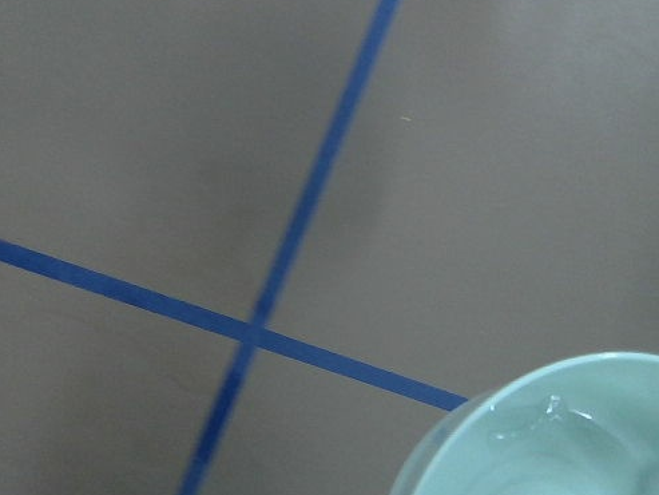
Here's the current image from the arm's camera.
| depth reading for the point at (600, 476) (cm) | 20.6 |
| camera range to the point at (158, 256) (cm) | 31.7 |
| camera range to the point at (596, 450) (cm) | 20.5 |
| true distance the point at (596, 450) to the point at (167, 149) (cm) | 23.6 |
| range to the point at (544, 348) (cm) | 34.7 |
| the point at (519, 442)/the point at (167, 149) farther from lens | point at (167, 149) |
| lens-to-point at (90, 373) distance (cm) | 31.4 |
